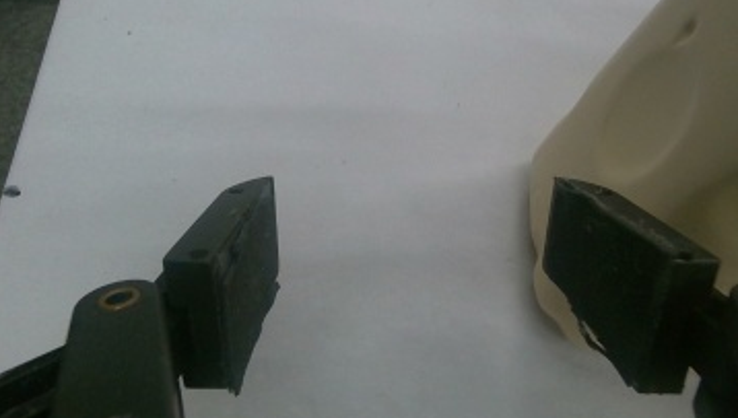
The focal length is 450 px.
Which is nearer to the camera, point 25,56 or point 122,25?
point 122,25

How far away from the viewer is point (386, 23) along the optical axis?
20.5 centimetres

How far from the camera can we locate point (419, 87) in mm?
188

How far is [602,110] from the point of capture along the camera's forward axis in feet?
0.41

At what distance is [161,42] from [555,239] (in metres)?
0.16

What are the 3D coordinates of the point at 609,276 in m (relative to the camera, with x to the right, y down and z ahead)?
(0.043, 0.012, 0.080)

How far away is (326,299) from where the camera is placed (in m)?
0.14

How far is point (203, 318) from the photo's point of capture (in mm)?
68

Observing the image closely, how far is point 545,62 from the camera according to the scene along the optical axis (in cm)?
21.3

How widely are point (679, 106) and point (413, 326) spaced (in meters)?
0.09

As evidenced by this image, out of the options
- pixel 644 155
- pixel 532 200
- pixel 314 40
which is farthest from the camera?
pixel 314 40

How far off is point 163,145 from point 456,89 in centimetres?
11.9

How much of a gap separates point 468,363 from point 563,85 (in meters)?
0.14

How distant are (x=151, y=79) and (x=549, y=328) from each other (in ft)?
0.54

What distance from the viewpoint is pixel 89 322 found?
0.199ft

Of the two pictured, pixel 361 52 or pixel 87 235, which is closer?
pixel 87 235

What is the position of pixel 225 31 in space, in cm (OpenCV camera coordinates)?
(-5.9, -7.4, 18.4)

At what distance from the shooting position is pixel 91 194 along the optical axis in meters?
0.14

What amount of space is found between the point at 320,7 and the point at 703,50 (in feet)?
0.51

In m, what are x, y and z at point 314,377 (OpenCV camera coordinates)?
(-0.015, 0.047, 0.125)

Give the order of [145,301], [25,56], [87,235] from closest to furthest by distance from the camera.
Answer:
1. [145,301]
2. [87,235]
3. [25,56]

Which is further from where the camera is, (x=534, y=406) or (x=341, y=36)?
(x=341, y=36)

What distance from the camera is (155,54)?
171 mm
